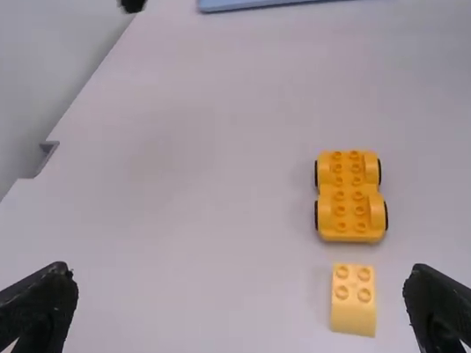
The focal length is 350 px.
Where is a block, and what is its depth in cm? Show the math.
Location: (353, 299)
Endpoints: (353, 334), (355, 264)
Size in pixels = sqrt((355 - 353)^2 + (334 - 264)^2) = 70 px
Real size ≈ 5.1 cm
Distance from the camera = focal length * real size / size in pixels = 350 * 5.1 / 70 = 25.5 cm
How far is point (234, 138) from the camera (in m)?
0.421
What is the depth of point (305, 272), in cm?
29.9
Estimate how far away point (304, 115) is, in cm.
42.1
